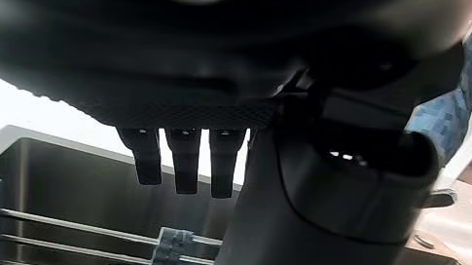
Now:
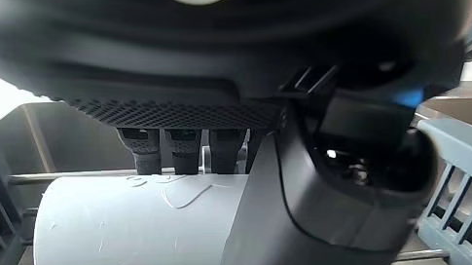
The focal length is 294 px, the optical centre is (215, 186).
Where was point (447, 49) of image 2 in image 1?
on the gripper
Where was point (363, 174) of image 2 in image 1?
on the gripper
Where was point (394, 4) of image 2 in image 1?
on the gripper
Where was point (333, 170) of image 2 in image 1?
on the gripper
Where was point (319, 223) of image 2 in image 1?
on the gripper
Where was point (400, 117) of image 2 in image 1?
on the gripper
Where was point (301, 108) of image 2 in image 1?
on the gripper
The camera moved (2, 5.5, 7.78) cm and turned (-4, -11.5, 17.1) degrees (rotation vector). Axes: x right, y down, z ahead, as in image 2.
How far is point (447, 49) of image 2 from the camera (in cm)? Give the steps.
Same point in image 1: it moves with the camera, so can't triangulate
Estimated depth ≈ 4.9 cm
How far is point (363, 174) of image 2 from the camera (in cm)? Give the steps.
Same point in image 1: it moves with the camera, so can't triangulate
Estimated depth ≈ 5.6 cm
